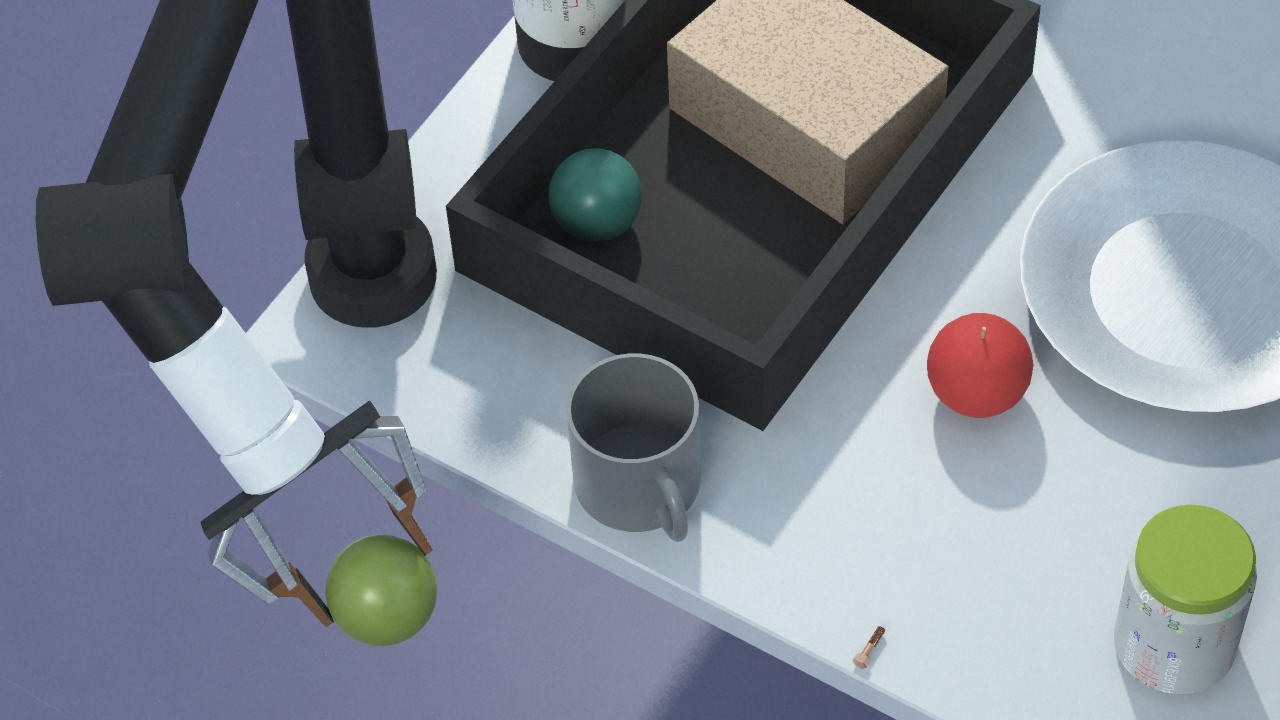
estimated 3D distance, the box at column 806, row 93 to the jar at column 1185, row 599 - 0.49 m
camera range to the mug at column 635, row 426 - 1.93 m
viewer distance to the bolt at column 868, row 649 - 1.81 m
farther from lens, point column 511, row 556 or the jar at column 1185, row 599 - Point column 511, row 556
